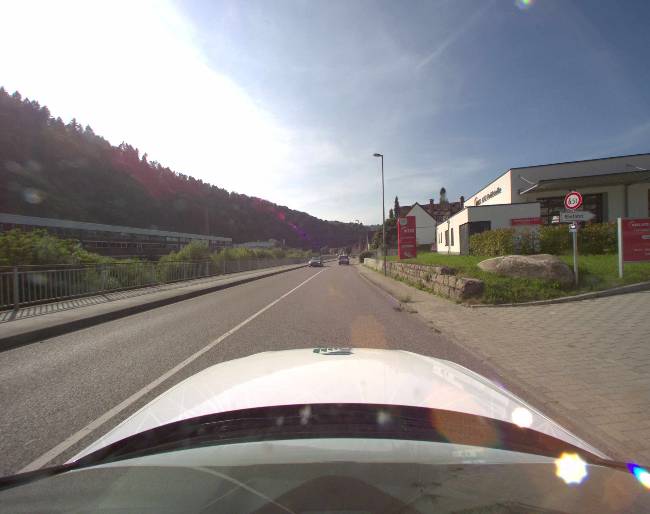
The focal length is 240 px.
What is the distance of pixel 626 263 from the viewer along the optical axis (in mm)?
6535

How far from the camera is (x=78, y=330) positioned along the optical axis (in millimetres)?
5389

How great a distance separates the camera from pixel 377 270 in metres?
20.8

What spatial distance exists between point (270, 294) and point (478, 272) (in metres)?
7.67

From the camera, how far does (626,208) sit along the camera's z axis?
52.6ft

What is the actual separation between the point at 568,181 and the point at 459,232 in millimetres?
6737

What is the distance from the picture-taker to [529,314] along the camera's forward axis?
5205 millimetres

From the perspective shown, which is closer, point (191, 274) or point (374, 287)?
point (374, 287)

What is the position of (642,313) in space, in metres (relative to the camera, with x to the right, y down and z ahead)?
(5.63, 1.03, 4.38)

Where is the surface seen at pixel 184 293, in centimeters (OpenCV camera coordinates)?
(-569, 147, 956)

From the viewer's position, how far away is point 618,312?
4.59 m

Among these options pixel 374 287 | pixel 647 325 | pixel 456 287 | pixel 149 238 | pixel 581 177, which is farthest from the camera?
pixel 149 238

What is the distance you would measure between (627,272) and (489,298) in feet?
11.5

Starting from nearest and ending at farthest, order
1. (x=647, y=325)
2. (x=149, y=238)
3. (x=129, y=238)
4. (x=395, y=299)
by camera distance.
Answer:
1. (x=647, y=325)
2. (x=395, y=299)
3. (x=129, y=238)
4. (x=149, y=238)

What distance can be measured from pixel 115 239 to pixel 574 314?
264 ft

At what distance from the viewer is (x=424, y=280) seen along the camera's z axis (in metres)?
9.71

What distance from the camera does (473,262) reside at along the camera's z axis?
848cm

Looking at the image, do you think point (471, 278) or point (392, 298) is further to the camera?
point (392, 298)

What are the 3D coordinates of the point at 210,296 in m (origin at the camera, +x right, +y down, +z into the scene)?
(-4.82, 1.64, 9.83)

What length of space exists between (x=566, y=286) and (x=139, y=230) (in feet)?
278

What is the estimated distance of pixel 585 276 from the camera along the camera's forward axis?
20.5 ft

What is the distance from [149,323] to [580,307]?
9638 millimetres

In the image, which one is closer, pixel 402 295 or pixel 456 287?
pixel 456 287
